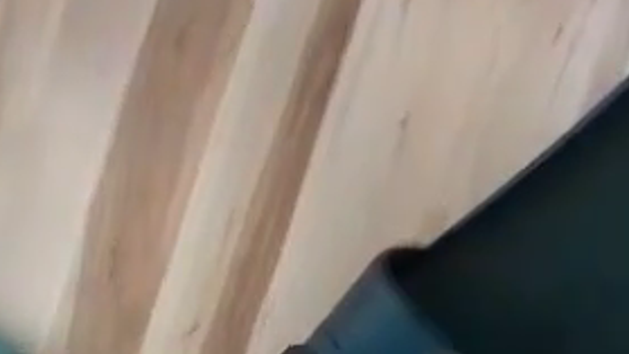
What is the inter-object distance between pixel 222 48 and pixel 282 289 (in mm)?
100

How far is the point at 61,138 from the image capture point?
0.314 meters

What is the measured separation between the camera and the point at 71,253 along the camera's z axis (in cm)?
30.2

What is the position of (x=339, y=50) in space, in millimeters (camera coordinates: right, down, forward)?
(9, -47, 283)

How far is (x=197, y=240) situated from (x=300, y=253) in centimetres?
4.3

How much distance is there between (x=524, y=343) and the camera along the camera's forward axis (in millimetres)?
202

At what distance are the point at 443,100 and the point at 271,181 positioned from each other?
71 millimetres

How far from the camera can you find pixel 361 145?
0.274m

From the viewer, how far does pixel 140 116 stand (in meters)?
0.304

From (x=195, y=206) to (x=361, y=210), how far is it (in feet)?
0.222

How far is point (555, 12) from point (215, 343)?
0.173m

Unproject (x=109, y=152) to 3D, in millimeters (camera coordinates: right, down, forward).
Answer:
(-85, -10, 306)

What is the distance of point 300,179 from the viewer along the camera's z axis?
279 mm

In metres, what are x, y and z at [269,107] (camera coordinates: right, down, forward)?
(-0.017, -0.026, 0.288)

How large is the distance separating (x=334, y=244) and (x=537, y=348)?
91mm

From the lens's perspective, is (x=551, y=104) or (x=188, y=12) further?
(x=188, y=12)

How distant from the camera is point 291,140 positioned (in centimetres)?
28.2

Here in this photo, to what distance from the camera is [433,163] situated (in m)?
0.264

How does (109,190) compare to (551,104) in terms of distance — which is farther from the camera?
(109,190)

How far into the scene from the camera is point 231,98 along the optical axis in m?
0.293

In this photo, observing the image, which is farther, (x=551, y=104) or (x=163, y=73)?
(x=163, y=73)
